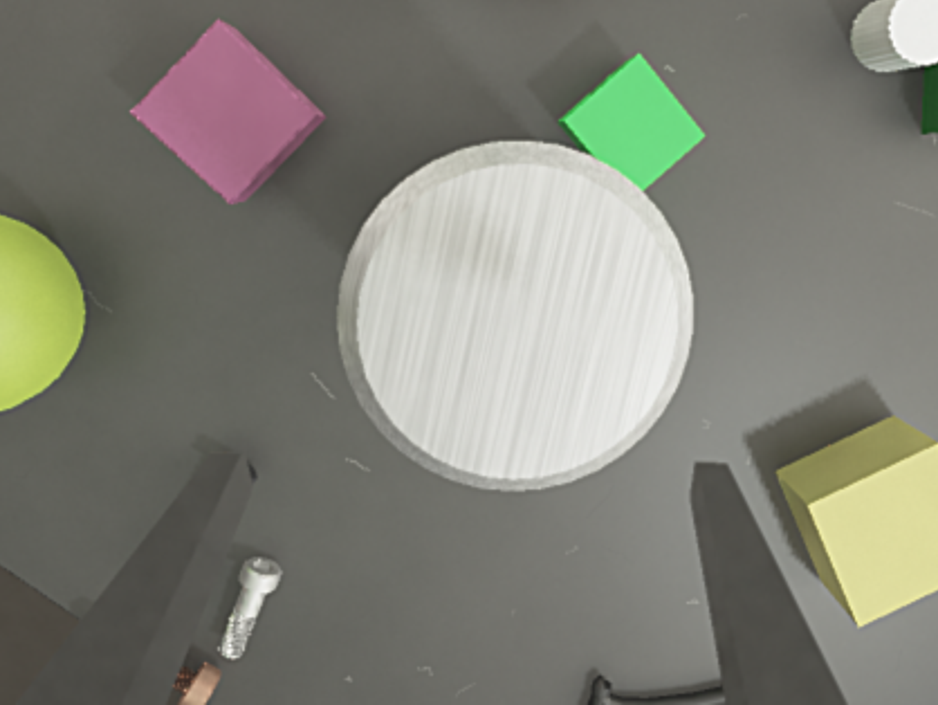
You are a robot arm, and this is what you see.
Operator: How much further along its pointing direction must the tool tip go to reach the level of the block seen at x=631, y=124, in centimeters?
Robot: 15 centimeters
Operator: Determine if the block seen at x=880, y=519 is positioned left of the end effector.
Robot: no
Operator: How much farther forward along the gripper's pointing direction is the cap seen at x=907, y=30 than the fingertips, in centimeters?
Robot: 17 centimeters
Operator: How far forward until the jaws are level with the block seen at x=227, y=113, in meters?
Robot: 0.14 meters
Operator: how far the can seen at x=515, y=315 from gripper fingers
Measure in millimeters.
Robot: 41 millimeters
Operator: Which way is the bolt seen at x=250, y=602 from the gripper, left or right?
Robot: left
